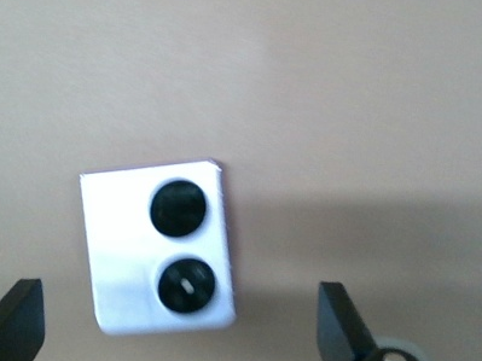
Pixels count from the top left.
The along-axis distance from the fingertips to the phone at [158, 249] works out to 3.0 inches.
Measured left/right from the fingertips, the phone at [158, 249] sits 0.7 inches left.
